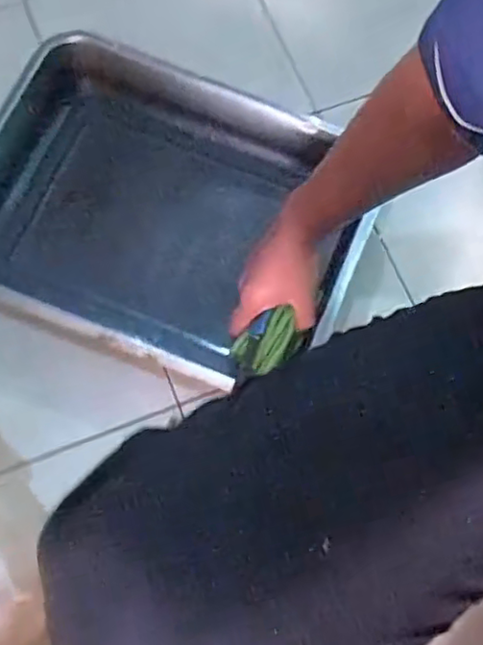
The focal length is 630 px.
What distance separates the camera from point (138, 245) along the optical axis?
817mm

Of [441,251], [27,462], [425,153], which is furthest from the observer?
[441,251]

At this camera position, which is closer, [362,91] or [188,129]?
[188,129]

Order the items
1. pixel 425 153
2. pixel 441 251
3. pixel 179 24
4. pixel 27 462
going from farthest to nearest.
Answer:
pixel 179 24, pixel 441 251, pixel 27 462, pixel 425 153

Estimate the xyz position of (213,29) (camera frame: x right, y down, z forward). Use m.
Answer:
(-0.039, -0.423, 0.969)

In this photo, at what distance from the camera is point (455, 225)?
0.77 m

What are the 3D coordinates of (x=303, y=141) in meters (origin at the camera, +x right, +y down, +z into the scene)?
(0.079, -0.225, 0.818)

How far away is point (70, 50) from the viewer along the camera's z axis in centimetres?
77.4

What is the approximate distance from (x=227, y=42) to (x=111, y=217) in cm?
35.0

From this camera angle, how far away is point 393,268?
75.3 cm

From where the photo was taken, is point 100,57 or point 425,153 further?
point 100,57

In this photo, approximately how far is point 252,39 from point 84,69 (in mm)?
310

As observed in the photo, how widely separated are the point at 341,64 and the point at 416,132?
572 millimetres

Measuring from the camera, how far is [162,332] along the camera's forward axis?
0.73 metres

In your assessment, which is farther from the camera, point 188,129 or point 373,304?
point 188,129

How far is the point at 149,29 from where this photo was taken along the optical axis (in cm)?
94.5

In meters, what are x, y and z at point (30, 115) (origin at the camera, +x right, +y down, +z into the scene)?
(-0.244, -0.237, 0.771)

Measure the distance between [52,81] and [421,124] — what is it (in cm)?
47.2

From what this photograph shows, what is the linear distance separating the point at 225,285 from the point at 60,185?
0.24 metres

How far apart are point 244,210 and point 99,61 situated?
0.790 ft

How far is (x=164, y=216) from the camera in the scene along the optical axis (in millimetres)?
828

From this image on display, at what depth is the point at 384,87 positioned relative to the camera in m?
0.49

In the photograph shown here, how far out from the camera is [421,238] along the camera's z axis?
0.78 metres
